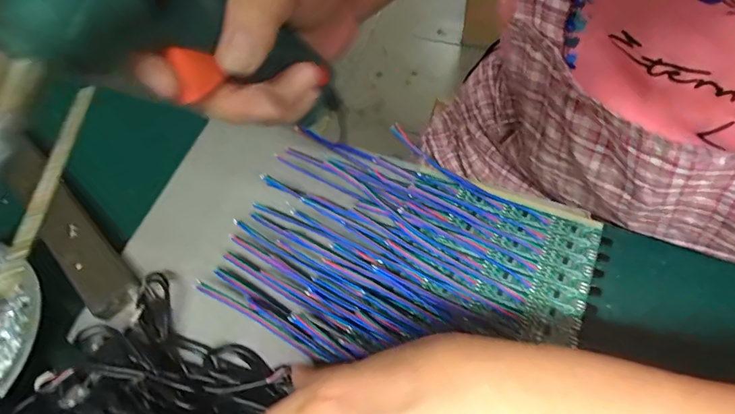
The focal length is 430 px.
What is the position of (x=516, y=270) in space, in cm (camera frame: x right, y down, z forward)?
(9.7, 4.2, 28.3)

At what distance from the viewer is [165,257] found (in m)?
0.30

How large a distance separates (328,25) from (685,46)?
171mm

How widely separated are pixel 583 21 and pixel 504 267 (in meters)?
0.15

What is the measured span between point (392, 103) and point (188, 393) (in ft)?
3.85

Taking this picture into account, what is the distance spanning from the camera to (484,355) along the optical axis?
182mm

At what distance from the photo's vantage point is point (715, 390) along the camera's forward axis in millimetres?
166

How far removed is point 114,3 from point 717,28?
0.23 m

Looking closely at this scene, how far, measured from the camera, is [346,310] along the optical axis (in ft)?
0.91

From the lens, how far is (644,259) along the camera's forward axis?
0.29 meters

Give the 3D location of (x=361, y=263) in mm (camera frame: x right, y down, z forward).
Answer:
(-4, 38, 288)

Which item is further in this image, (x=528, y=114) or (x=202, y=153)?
(x=202, y=153)

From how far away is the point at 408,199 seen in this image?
310mm

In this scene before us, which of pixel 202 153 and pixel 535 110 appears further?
pixel 202 153

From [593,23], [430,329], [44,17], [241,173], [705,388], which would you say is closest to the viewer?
[44,17]

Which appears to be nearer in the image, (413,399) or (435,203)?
(413,399)

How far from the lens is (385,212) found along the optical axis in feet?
1.00

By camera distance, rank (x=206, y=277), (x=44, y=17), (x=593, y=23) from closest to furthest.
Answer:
(x=44, y=17)
(x=593, y=23)
(x=206, y=277)

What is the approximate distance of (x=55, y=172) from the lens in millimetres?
153

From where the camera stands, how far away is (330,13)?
0.772 ft

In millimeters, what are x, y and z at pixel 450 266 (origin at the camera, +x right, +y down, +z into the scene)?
(55, 40, 289)

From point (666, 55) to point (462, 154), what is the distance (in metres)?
0.24

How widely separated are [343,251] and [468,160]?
190mm
